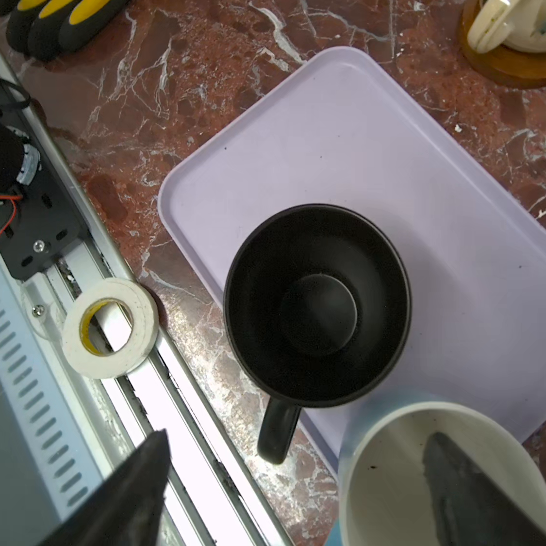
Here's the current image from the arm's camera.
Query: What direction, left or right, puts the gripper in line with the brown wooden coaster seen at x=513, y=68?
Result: right
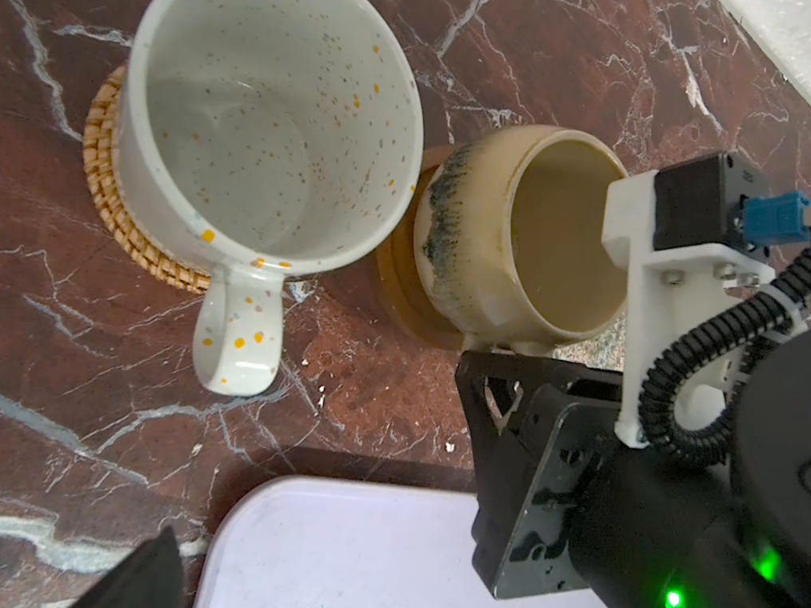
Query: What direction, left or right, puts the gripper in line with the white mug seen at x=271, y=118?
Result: left
